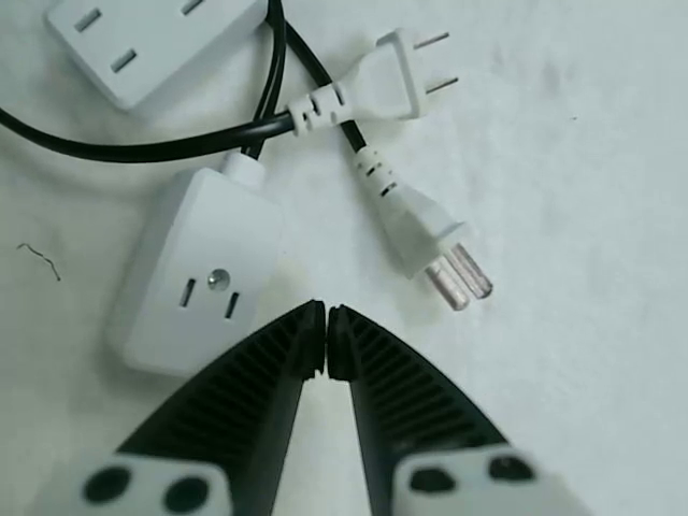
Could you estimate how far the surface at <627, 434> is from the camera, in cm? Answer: roughly 15.3 centimeters
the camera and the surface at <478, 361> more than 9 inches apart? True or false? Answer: false
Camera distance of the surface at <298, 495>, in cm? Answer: roughly 13.9 centimeters
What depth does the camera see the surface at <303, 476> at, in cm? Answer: roughly 13.9 centimeters
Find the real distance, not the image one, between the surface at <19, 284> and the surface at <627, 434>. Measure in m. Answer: roughly 0.183 meters
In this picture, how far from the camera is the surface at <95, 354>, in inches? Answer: roughly 5.2 inches
